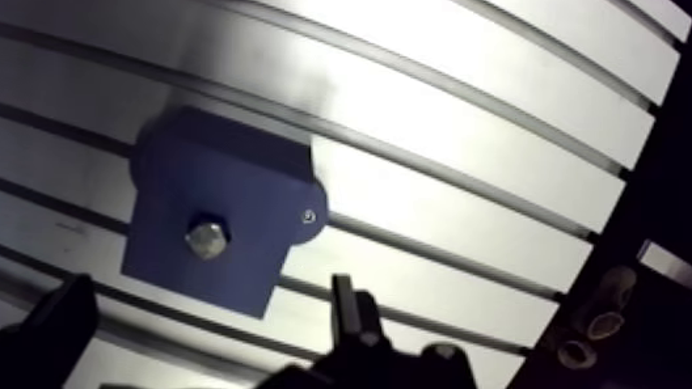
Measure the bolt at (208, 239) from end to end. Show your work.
Physical span ≈ 1.7 cm
Edges: (190, 249), (224, 232)
Apparent span = √((224 − 190)² + (249 − 232)²) = 38 px
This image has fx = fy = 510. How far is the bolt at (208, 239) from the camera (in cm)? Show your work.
Distance = focal length × physical span ÷ apparent span = 510 × 1.7 ÷ 38 = 22.8 cm
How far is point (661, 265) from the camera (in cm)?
137.5
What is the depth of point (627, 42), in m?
0.249
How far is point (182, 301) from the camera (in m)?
0.322
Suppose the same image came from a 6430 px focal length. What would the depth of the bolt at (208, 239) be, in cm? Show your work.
Distance = focal length × physical span ÷ apparent span = 6430 × 1.7 ÷ 38 = 287.7 cm
